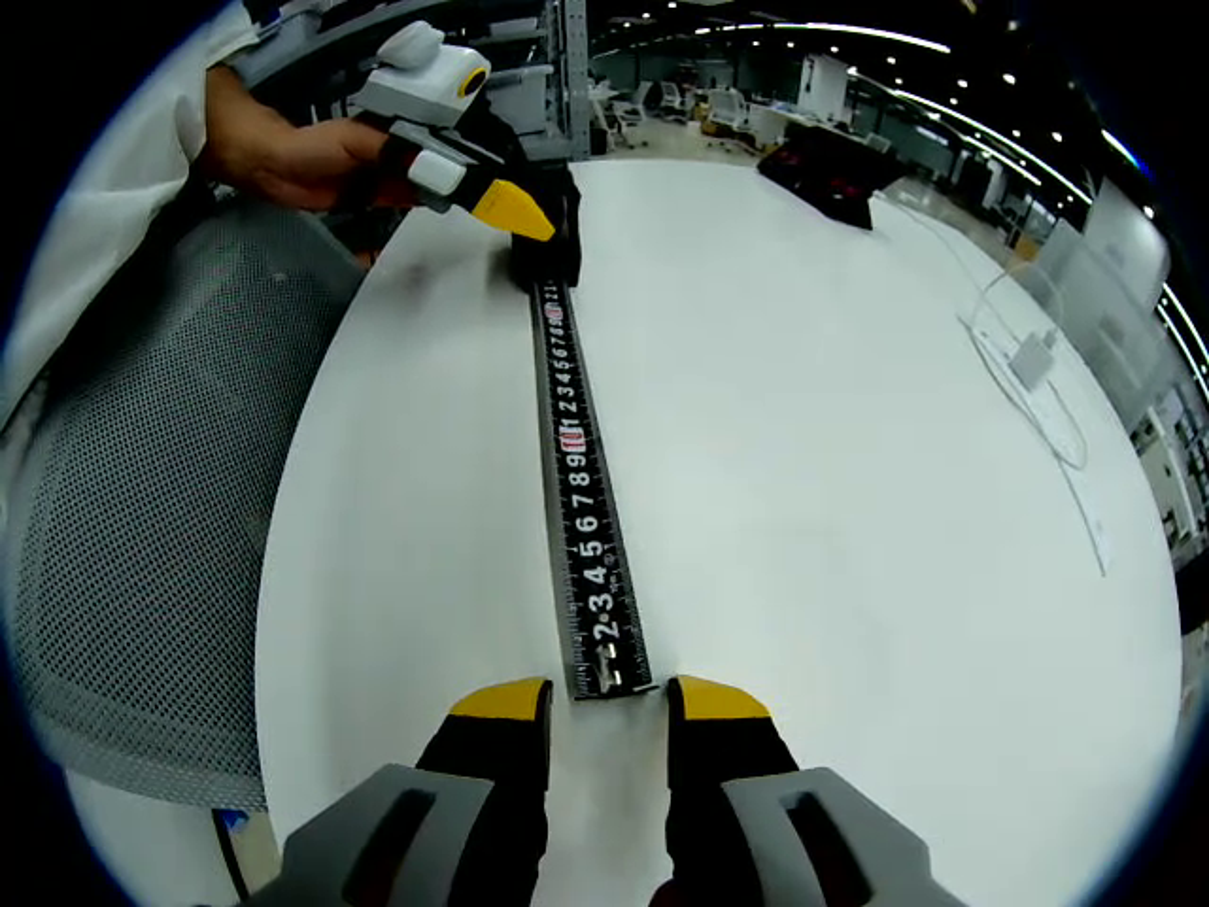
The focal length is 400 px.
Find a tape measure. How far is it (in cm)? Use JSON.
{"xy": [594, 586], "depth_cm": 13.7}
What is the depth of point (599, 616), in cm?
13.0
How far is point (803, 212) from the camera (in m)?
0.34
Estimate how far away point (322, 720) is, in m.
0.11
